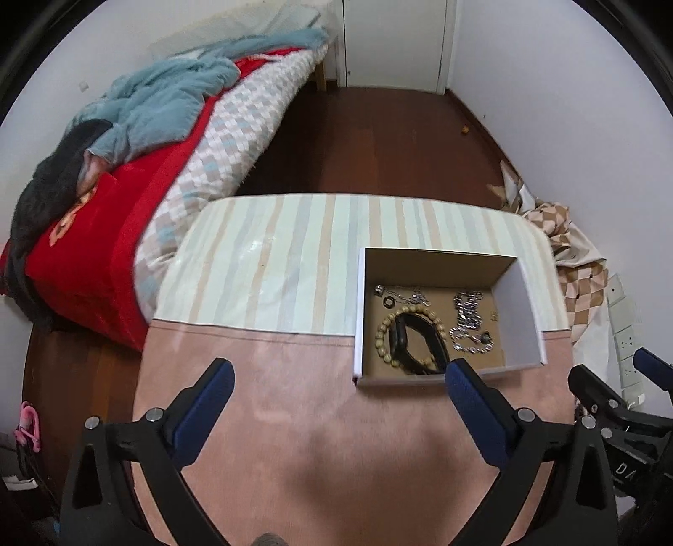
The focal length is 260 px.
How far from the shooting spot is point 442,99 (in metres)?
1.591

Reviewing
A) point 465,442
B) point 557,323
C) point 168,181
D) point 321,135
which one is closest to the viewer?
point 465,442

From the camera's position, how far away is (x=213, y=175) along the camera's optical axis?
420mm

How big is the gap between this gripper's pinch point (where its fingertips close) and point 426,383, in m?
0.144

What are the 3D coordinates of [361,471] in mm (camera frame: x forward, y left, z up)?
(202, -22, -182)

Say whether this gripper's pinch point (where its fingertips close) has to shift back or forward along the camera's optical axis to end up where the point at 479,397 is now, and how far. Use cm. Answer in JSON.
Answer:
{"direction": "back", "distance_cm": 5.2}

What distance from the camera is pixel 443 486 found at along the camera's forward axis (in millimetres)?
186

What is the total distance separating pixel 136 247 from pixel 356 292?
33.0cm

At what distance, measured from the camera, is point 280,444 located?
8.60 inches

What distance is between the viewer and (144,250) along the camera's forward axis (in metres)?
0.303

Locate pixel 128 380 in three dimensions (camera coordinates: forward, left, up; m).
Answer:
(0.646, 0.753, -0.343)

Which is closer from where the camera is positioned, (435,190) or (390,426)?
(390,426)

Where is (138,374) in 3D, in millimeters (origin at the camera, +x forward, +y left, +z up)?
(661, 702, -312)

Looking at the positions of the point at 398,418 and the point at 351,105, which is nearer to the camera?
the point at 398,418

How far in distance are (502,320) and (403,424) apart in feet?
0.542

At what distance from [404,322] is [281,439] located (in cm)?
17.0

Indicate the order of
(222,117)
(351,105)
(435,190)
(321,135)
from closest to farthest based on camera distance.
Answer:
1. (222,117)
2. (435,190)
3. (321,135)
4. (351,105)

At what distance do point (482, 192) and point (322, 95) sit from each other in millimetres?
1433

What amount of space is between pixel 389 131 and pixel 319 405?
1471 mm

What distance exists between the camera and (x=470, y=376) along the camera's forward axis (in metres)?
0.091

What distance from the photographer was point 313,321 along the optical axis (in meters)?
0.282

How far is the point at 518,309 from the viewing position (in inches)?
8.96

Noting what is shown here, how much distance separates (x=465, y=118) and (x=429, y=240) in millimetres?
1772

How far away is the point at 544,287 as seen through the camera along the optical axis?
28.4 centimetres

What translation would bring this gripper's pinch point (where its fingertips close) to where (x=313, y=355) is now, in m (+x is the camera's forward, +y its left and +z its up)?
(0.133, 0.026, -0.039)

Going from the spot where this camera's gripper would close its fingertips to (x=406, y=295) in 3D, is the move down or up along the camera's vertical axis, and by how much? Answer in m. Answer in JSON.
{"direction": "up", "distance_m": 0.023}
